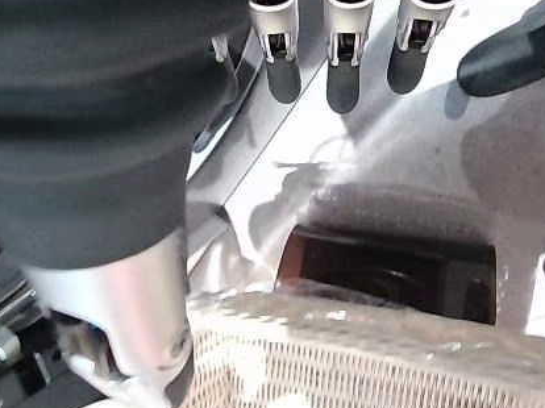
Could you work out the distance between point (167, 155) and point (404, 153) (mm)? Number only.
533

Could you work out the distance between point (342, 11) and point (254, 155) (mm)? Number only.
487

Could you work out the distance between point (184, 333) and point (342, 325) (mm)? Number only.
186

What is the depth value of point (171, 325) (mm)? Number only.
82

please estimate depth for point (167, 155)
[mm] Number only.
63

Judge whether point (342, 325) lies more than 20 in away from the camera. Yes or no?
no

